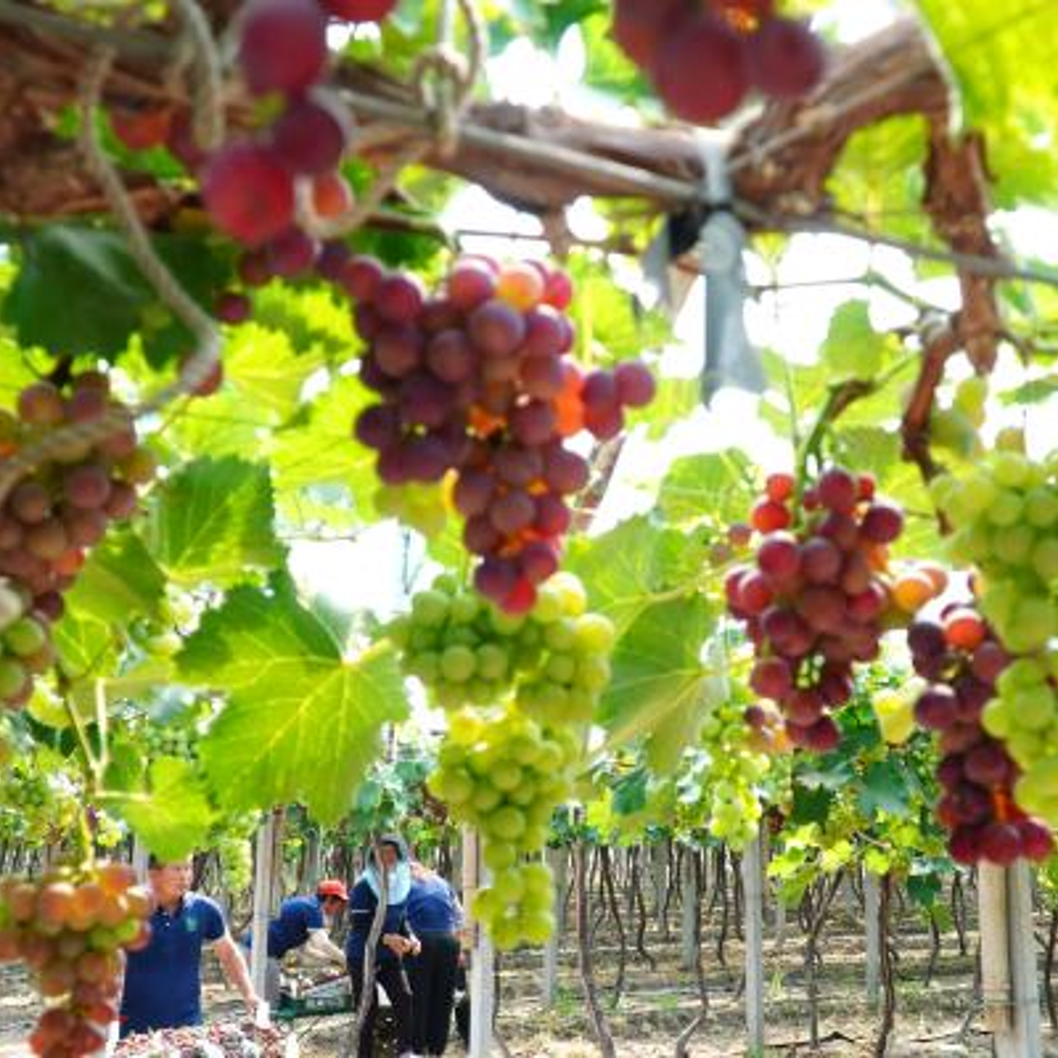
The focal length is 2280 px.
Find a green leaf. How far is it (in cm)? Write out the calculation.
Pixel: (289, 704)
Edge pixels: (228, 593), (345, 813)
Size in the image = √((345 − 228)² + (813 − 593)²) = 249 px
Real size ≈ 17.0 cm
Distance = focal length × real size ÷ size in the image = 2280 × 17.0 ÷ 249 = 155.7 cm
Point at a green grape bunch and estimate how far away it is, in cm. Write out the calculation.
Pixel: (506, 810)
Edge pixels: (519, 942), (543, 588)
Size in the image = √((543 − 519)² + (942 − 588)²) = 355 px
Real size ≈ 21.6 cm
Distance = focal length × real size ÷ size in the image = 2280 × 21.6 ÷ 355 = 138.7 cm
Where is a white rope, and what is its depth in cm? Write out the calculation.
Pixel: (115, 413)
Edge pixels: (3, 620), (109, 54)
Size in the image = √((109 − 3)² + (620 − 54)²) = 576 px
Real size ≈ 28.2 cm
Distance = focal length × real size ÷ size in the image = 2280 × 28.2 ÷ 576 = 111.6 cm
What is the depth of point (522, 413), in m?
1.131
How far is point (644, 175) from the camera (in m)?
1.137
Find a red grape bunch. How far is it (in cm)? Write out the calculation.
Pixel: (485, 406)
Edge pixels: (371, 257), (556, 567)
Size in the image = √((556 − 371)² + (567 − 257)²) = 361 px
Real size ≈ 17.8 cm
Distance = focal length × real size ÷ size in the image = 2280 × 17.8 ÷ 361 = 112.4 cm
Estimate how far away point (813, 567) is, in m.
1.337
